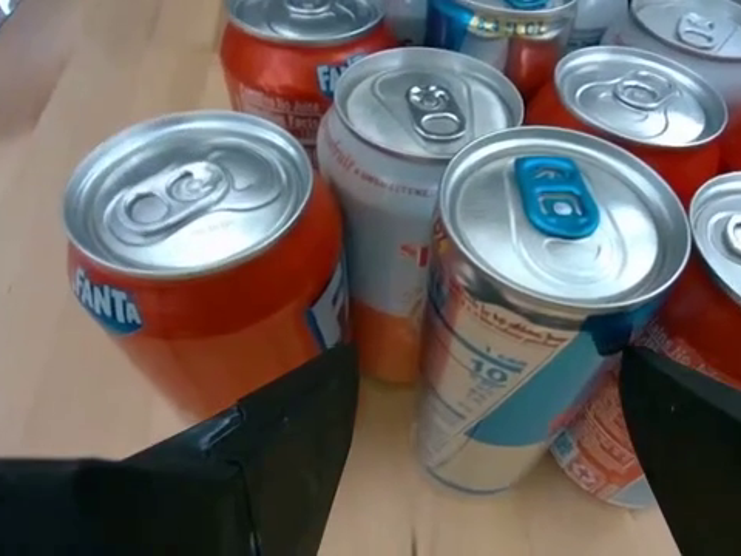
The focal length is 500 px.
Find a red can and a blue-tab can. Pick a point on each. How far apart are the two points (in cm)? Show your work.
Red can: at (625, 94), depth ≈ 15.8 cm
Blue-tab can: at (564, 224), depth ≈ 10.1 cm
Offset across the image ≈ 6.0 cm
Depth offset = 15.8 - 10.1 = 5.7 cm
Total distance = √(offset across the image² + depth offset²) = √(6.0² + 5.7²) = 8.3 cm
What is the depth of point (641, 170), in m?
0.12
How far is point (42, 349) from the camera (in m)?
0.22
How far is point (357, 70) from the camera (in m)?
0.15
